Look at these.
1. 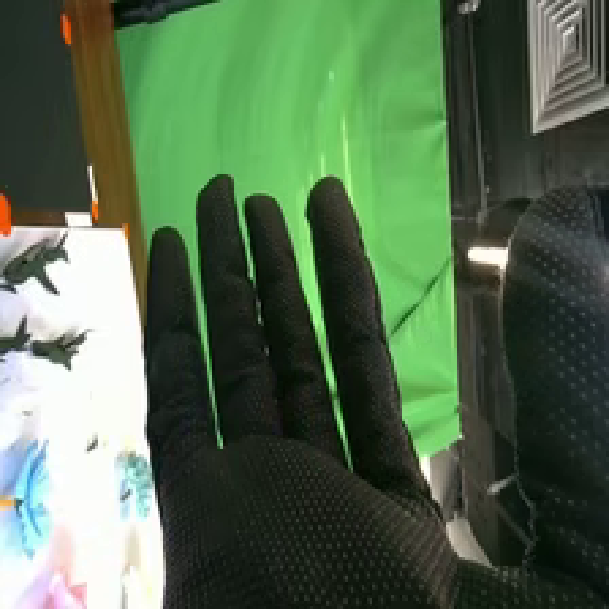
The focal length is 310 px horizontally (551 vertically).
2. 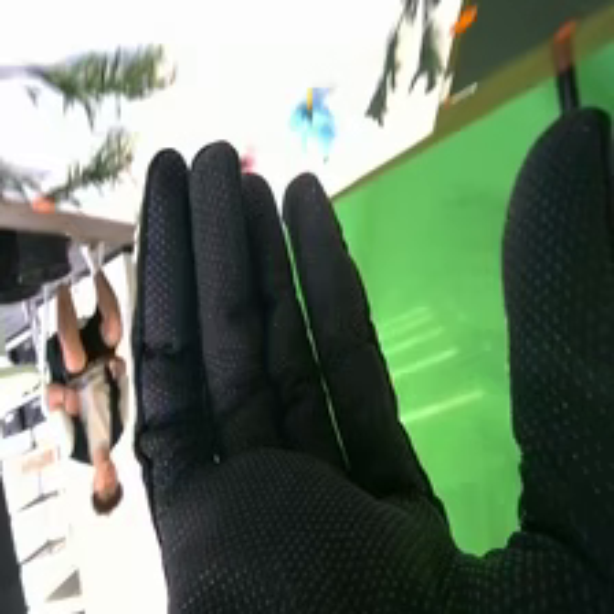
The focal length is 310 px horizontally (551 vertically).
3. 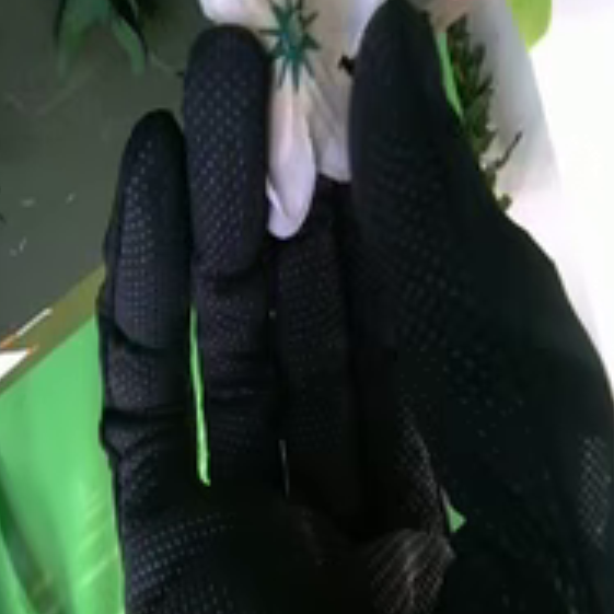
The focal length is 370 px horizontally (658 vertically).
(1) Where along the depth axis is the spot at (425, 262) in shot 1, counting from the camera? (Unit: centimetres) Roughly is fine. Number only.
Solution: 135
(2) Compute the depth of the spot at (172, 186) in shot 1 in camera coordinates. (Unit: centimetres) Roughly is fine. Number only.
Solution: 122
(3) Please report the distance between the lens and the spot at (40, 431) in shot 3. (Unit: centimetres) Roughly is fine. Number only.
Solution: 114
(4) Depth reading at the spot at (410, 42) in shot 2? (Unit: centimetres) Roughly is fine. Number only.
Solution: 23
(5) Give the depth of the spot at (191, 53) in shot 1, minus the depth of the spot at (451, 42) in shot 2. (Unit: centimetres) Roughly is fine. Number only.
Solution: 94
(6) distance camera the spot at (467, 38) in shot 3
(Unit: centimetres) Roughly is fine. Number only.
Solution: 288
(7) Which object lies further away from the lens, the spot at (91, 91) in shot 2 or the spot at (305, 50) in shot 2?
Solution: spot at (305, 50) in shot 2
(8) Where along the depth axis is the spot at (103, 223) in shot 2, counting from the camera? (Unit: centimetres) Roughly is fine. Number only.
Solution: 27
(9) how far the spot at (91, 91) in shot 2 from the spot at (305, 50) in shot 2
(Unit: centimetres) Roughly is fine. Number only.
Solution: 12
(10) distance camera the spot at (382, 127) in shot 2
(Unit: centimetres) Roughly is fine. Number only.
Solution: 33
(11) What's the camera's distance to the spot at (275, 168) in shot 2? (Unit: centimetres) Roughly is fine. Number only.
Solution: 31
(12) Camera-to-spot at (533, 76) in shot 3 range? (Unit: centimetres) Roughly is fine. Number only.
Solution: 259
